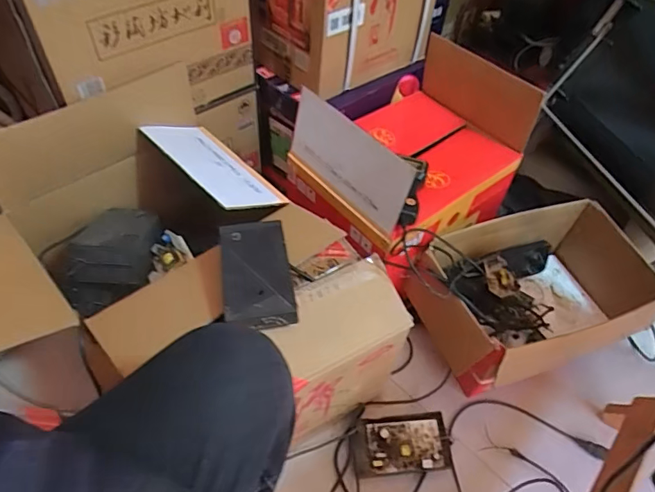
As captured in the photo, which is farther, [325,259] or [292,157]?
[292,157]

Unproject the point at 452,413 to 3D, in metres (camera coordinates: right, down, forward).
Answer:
(0.236, 0.315, 0.900)

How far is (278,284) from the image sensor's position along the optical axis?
2.050 ft

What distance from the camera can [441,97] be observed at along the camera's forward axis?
1146 millimetres

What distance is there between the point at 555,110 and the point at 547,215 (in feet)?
1.071

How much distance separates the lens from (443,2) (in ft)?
4.409

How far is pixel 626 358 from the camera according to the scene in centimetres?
102.0

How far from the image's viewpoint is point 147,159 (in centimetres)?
89.0

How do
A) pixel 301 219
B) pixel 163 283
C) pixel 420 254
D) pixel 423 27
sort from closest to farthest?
pixel 163 283 → pixel 301 219 → pixel 420 254 → pixel 423 27

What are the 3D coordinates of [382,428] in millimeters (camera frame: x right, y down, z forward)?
(97, 320, 837)

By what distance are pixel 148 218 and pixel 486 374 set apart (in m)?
0.677

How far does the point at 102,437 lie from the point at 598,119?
1.208 m

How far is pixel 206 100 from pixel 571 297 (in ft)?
2.823

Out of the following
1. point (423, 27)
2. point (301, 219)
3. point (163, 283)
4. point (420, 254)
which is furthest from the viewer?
point (423, 27)

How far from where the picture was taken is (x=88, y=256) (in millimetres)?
753

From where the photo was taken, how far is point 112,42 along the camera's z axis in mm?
731

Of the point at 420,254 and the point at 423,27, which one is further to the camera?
the point at 423,27

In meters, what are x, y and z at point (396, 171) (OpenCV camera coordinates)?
(0.105, -0.115, 0.733)

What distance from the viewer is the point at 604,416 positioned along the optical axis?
883 millimetres

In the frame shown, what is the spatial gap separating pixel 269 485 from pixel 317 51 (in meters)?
0.733

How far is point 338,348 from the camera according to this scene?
642 millimetres

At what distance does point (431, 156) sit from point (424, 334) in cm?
35.5

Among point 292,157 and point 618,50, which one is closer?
point 292,157
